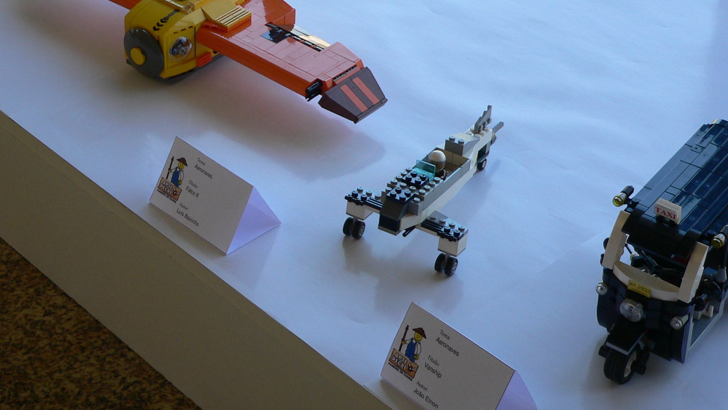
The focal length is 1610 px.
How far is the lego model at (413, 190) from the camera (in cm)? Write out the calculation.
Edge pixels: (500, 122), (439, 272)
Actual size ≈ 12.8 cm
Apparent size = √((500 - 439)² + (272 - 122)²) = 162 px
Depth = focal length · actual size / apparent size = 1610 · 12.8 / 162 = 127.2 cm
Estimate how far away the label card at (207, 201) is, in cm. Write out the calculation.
Edge pixels: (170, 151), (278, 225)
Actual size ≈ 10.4 cm
Apparent size = √((278 - 170)² + (225 - 151)²) = 131 px
Depth = focal length · actual size / apparent size = 1610 · 10.4 / 131 = 127.8 cm
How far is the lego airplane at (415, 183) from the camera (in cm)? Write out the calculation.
Edge pixels: (500, 122), (440, 273)
Actual size ≈ 12.8 cm
Apparent size = √((500 - 440)² + (273 - 122)²) = 162 px
Depth = focal length · actual size / apparent size = 1610 · 12.8 / 162 = 127.2 cm
